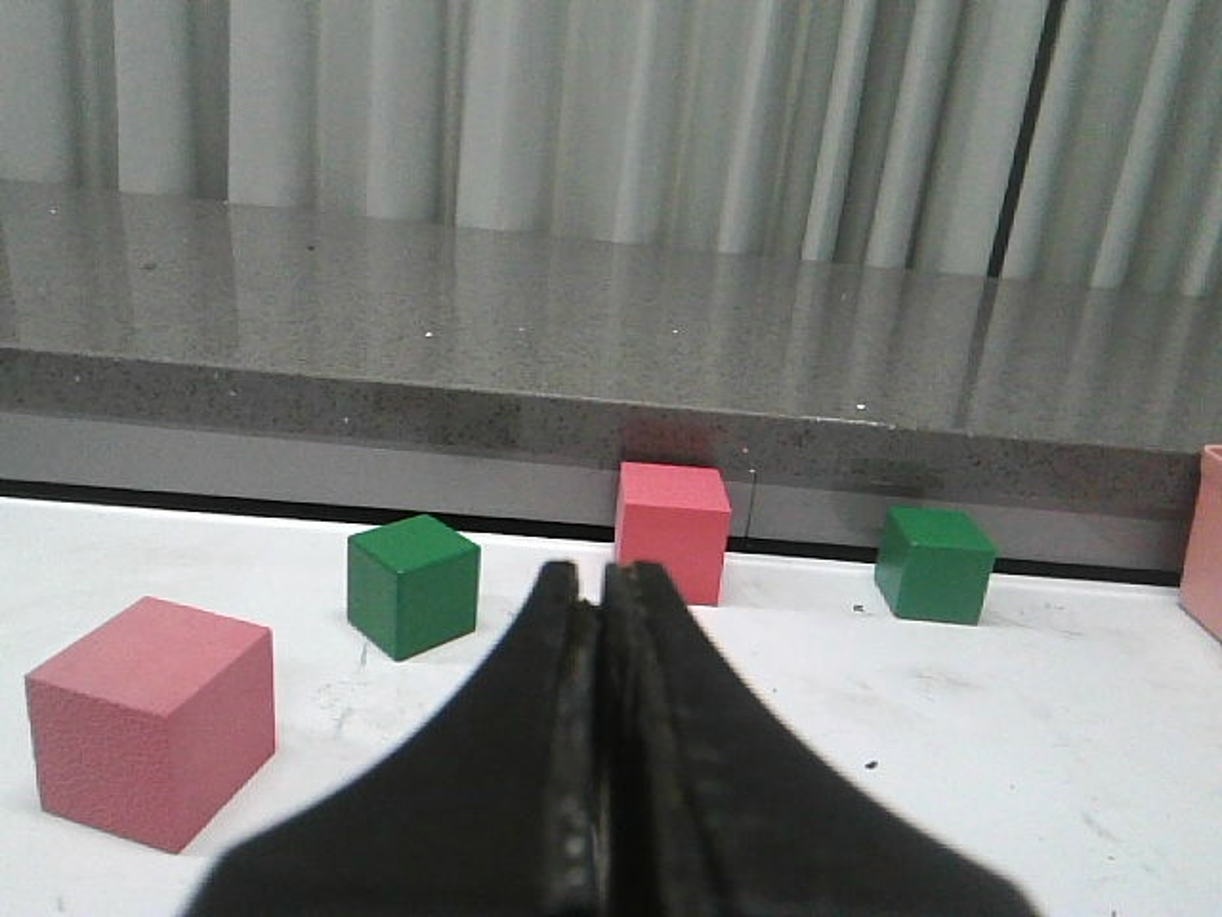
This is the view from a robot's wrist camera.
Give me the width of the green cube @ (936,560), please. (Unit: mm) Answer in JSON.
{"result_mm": 64}

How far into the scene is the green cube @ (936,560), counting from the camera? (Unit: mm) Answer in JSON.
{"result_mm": 528}

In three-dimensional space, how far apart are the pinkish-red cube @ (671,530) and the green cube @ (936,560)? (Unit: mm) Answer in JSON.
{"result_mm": 151}

